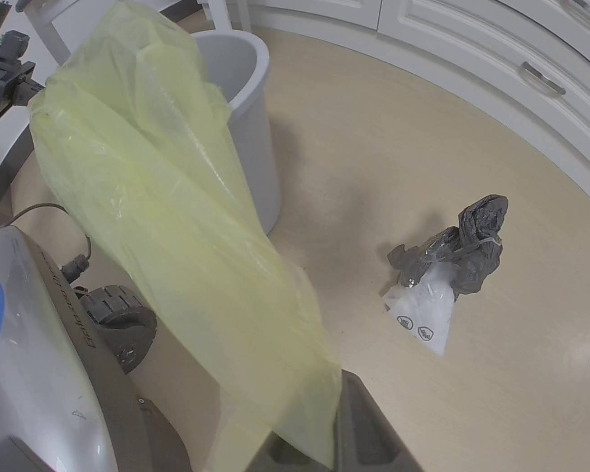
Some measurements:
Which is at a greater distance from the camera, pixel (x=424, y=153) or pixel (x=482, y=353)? pixel (x=424, y=153)
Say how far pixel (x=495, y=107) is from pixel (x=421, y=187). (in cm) around 34.2 cm
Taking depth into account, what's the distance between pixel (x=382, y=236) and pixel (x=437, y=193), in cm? around 14.0 cm
